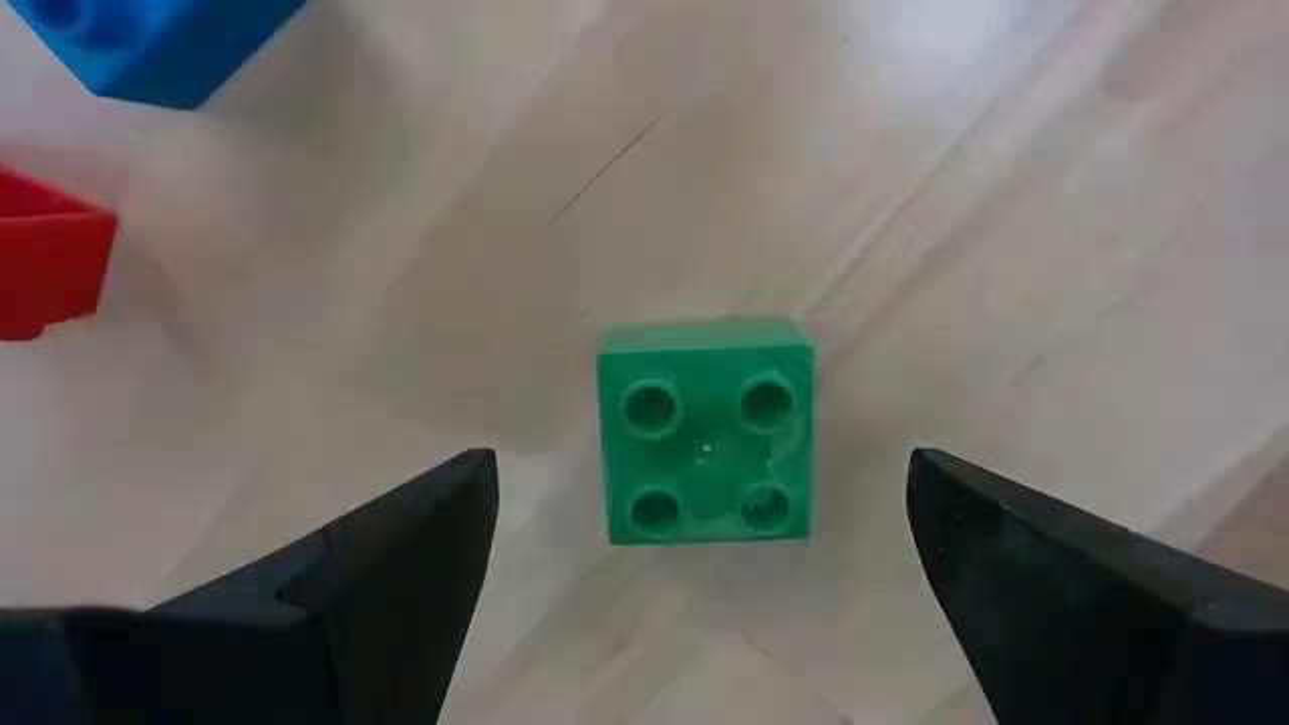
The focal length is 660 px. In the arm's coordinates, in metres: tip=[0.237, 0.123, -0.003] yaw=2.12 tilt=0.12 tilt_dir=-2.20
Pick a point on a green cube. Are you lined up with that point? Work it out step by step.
Green cube: at (705, 381)
Spot straight below the gripper: (709, 482)
Error right in the image ~ -0.001 m
Error up in the image ~ 0.021 m
Image right, in the arm's axes = (cos(yaw), sin(yaw)) = (cos(2.12), sin(2.12)) = (-0.522, 0.853)
Image up, in the arm's axes = (-sin(yaw), cos(yaw)) = (-0.853, -0.522)
Move = error right * image right + error up * image up = -0.001 * (-0.522, 0.853) + 0.021 * (-0.853, -0.522) = (-0.017, -0.012) m
Goal = tip + move = (0.237, 0.123) + (-0.017, -0.012) = (0.220, 0.111) m
Length of the move = sqrt((-0.017)**2 + (-0.012)**2) = 0.021 m
Lined up (within 0.02 m)? 0.021 >= 0.02, so no
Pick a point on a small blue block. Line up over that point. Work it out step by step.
Small blue block: at (154, 51)
Spot straight below the gripper: (709, 482)
Error right in the image ~ -0.076 m
Error up in the image ~ 0.067 m
Image right, in the arm's axes = (cos(yaw), sin(yaw)) = (cos(2.12), sin(2.12)) = (-0.522, 0.853)
Image up, in the arm's axes = (-sin(yaw), cos(yaw)) = (-0.853, -0.522)
Move = error right * image right + error up * image up = -0.076 * (-0.522, 0.853) + 0.067 * (-0.853, -0.522) = (-0.017, -0.100) m
Goal = tip + move = (0.237, 0.123) + (-0.017, -0.100) = (0.220, 0.023) m
Length of the move = sqrt((-0.017)**2 + (-0.100)**2) = 0.101 m
Lined up before moving (within 0.02 m)? 0.101 >= 0.02, so no
